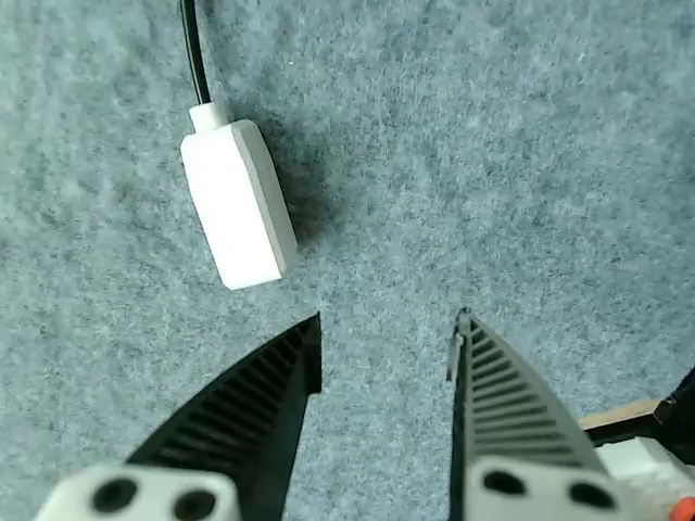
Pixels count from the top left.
pixel 687,68 observed depth: 15.4 cm
closer to viewer the white outlet socket at 237,200 vs pixel 462,261: the white outlet socket at 237,200
lens-to-pixel 505,259 distance: 18.4 cm
nearer item, pixel 507,114 vs pixel 99,371: pixel 507,114
